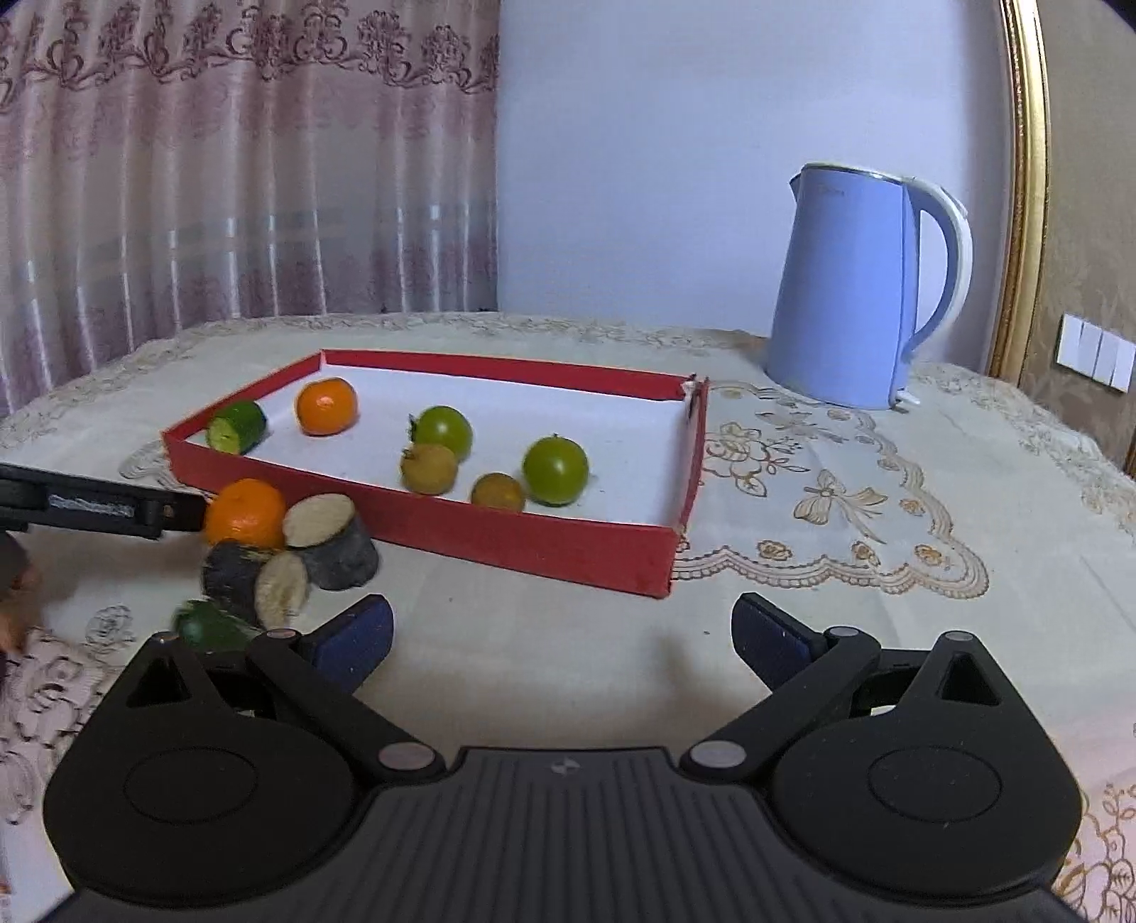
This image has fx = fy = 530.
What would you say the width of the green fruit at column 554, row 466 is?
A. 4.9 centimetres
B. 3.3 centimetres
B.
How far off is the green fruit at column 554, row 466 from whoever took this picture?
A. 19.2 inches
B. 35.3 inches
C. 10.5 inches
C.
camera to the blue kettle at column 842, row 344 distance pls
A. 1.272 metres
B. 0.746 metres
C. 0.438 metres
C.
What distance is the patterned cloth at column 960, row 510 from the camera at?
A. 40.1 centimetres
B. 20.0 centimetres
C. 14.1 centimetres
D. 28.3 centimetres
D.
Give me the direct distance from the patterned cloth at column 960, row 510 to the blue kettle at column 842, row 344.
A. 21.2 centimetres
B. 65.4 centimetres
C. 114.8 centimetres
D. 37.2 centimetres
A.
